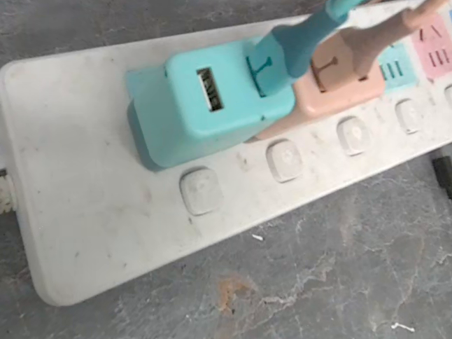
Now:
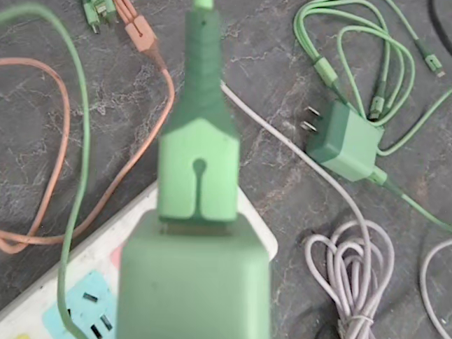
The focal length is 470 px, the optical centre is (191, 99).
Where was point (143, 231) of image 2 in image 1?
moved
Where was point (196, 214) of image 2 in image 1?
moved
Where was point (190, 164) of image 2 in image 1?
moved
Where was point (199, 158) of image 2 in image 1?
moved
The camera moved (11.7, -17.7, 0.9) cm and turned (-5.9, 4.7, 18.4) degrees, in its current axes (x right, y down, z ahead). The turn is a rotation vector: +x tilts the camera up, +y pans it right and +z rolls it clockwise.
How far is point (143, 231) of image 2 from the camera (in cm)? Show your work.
Match in image 1: it moved, so can't triangulate
Depth by eye: about 8.2 cm
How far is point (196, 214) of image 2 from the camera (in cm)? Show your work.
Match in image 1: it moved, so can't triangulate
Depth by eye: about 8.5 cm
